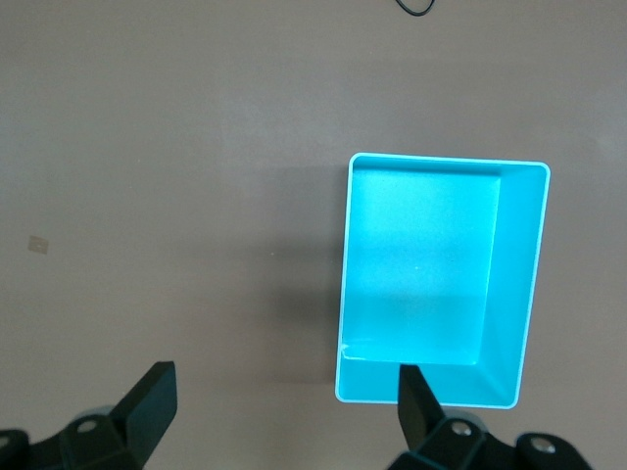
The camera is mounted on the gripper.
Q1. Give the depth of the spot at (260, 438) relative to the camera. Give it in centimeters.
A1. 60.4

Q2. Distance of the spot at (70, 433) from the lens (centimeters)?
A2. 10.3

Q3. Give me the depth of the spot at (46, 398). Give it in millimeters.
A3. 598

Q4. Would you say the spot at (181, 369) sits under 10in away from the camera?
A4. no

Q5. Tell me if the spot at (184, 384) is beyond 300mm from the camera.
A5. yes

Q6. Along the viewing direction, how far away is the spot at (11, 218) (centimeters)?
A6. 55.8

